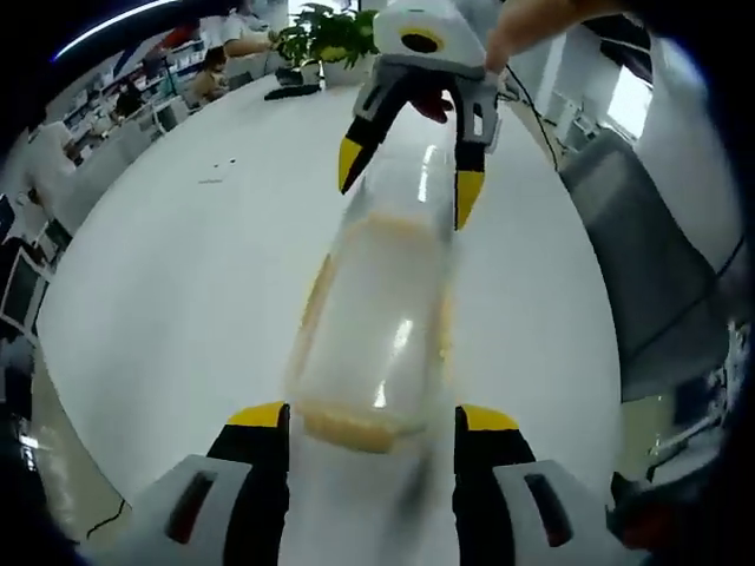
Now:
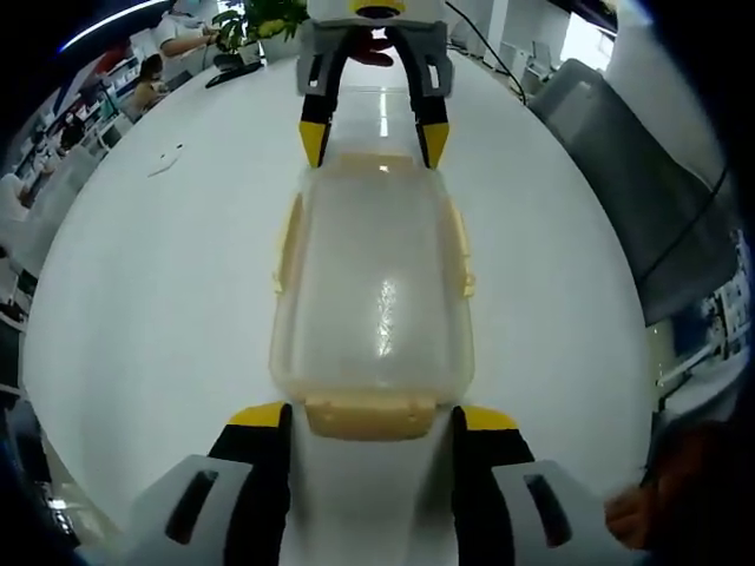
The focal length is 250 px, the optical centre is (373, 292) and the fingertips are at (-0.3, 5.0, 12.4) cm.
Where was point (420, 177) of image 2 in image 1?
[445, 234]
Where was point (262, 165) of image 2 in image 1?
[306, 203]
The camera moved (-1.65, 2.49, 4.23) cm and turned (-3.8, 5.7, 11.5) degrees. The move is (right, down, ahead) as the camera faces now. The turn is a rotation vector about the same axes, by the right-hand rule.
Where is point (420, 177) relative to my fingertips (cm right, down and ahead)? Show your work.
Same point in image 1: (445, 234)
Lens distortion: too large to triangulate
Depth by eye ≈ 18.9 cm
Right of the camera ≈ 3.9 cm
Down from the camera ≈ -9.6 cm
From the fingertips = (right, down, depth) - fingertips = (3.9, -9.6, 18.9) - (-0.3, 5.0, 12.4) = (4.2, -14.6, 6.5) cm
Between the fingers? no
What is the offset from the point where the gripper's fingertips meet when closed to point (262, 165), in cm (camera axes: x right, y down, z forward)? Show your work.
Same point in image 1: (306, 203)
Lens distortion: too large to triangulate
Depth by eye ≈ 20.3 cm
Right of the camera ≈ -10.8 cm
Down from the camera ≈ -12.4 cm
From the fingertips = (right, down, depth) - fingertips = (-10.8, -12.4, 20.3) - (-0.3, 5.0, 12.4) = (-10.5, -17.4, 7.9) cm
Between the fingers? no
